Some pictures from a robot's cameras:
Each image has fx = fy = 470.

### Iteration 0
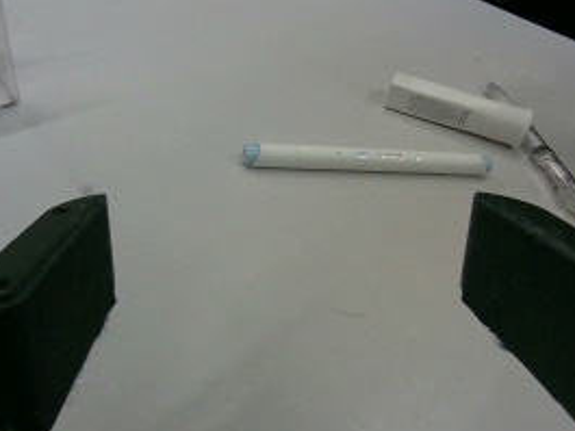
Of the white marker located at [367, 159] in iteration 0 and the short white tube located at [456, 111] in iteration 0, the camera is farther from the short white tube.

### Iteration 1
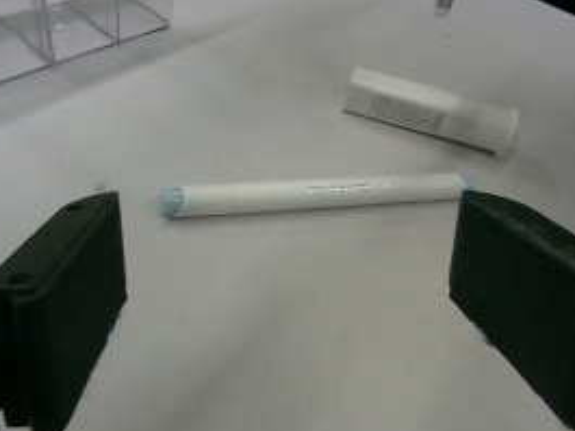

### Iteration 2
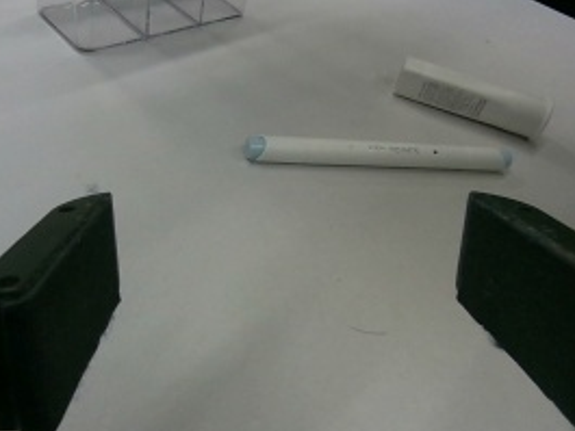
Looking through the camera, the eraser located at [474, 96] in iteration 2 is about 280 millimetres away.
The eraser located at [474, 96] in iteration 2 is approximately 23 millimetres in width.

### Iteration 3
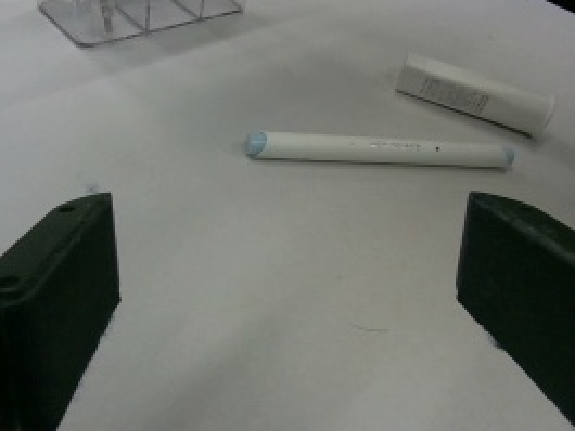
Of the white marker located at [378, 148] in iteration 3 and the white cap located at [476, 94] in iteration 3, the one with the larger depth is the white cap.
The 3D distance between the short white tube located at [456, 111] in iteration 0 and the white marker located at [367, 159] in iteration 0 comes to 88 millimetres.
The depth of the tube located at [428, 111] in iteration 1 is 249 millimetres.
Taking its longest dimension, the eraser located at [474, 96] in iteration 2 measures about 89 millimetres.
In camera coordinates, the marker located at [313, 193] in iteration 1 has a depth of 204 millimetres.
